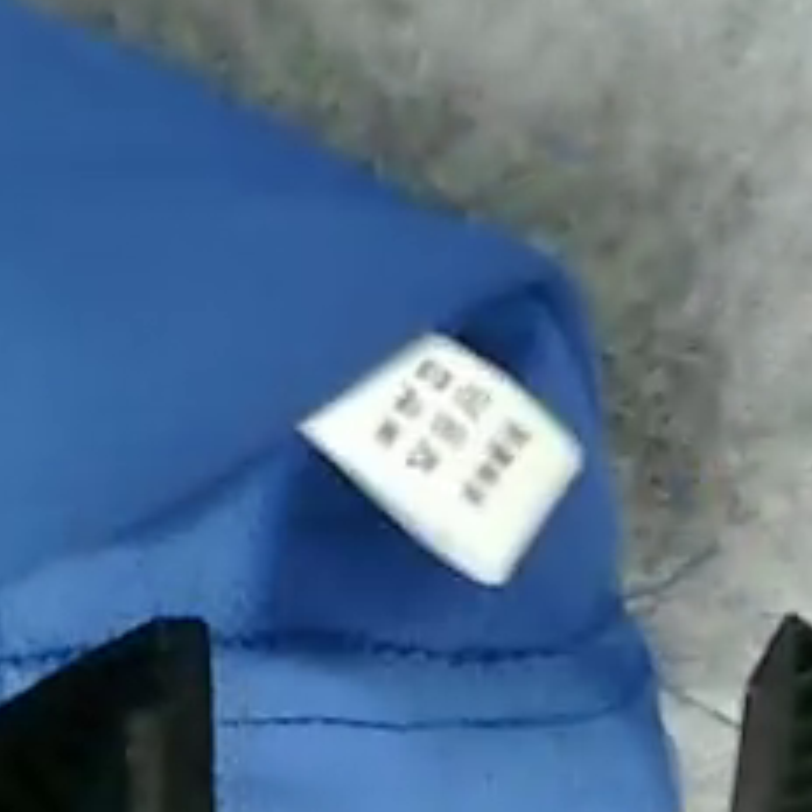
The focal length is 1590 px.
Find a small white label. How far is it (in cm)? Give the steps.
Position in the image: (446, 456)
Endpoints: (373, 374), (540, 530)
Span in the image = √((540 − 373)² + (530 − 374)²) = 229 px
Physical span ≈ 1.6 cm
Distance from the camera = focal length × physical span ÷ span in the image = 1590 × 1.6 ÷ 229 = 11.1 cm
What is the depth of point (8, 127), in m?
0.113
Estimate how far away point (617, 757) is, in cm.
13.5
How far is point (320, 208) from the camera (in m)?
0.115
